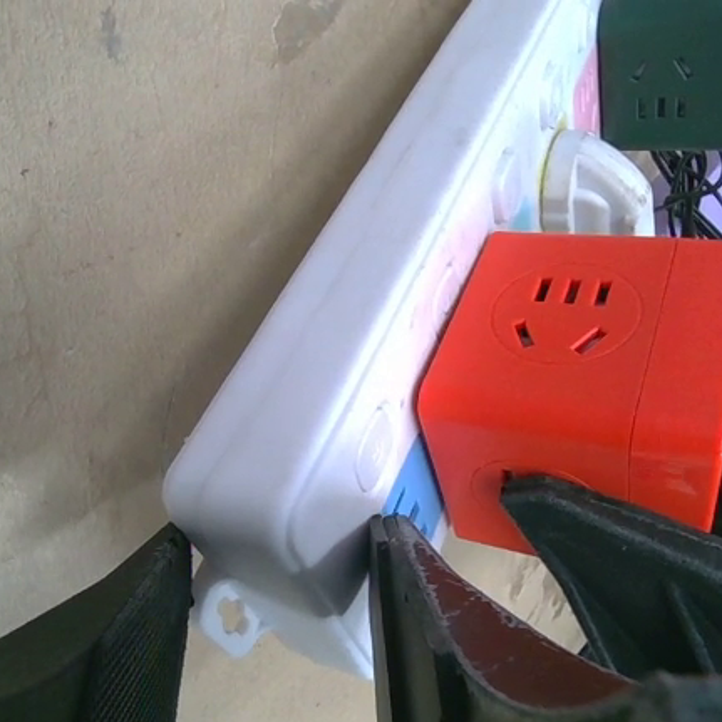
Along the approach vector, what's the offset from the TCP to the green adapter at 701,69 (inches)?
The green adapter at 701,69: 6.2 inches.
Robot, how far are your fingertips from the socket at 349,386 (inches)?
1.3 inches, roughly.
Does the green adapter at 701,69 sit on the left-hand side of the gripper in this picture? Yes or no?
No
